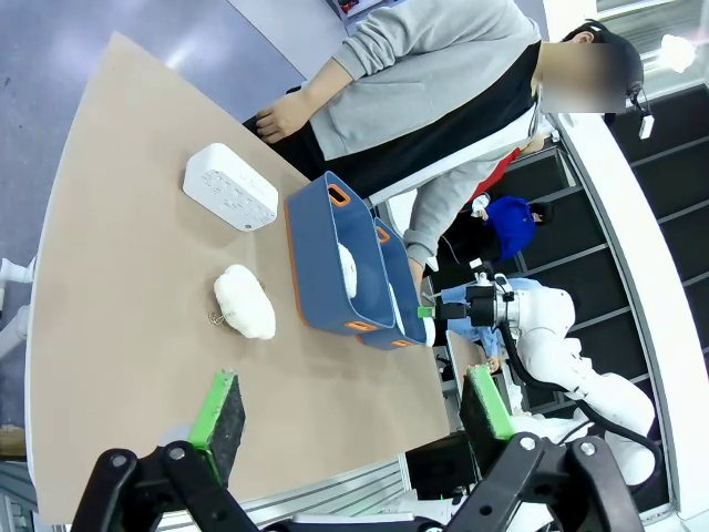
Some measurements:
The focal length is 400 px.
> Estimate how far from the lens point (x=327, y=141) is. Report lengths in millimeters. A rough figure will do. Use a full sentence.
Along the camera's viewing axis, point (x=327, y=141) is 884 mm out.
> Estimate how far from the lens point (x=227, y=514) is. Report lengths in millimeters. A rough figure will do. Use a full sentence.
Along the camera's viewing axis, point (x=227, y=514) is 74 mm out.
> Estimate how far from the lens point (x=644, y=251) is. Report lengths in millimeters. A rough figure will do. Use a full sentence.
Along the camera's viewing axis, point (x=644, y=251) is 2905 mm out.
> Estimate how far from the lens point (x=349, y=396) is. Report lengths in millimeters. A rough figure will do. Use a full sentence.
Along the camera's viewing axis, point (x=349, y=396) is 699 mm out.
> Estimate how far from the lens point (x=602, y=347) is. Report lengths in millimeters. A rough figure will do. Use a full sentence.
Along the camera's viewing axis, point (x=602, y=347) is 3053 mm out.
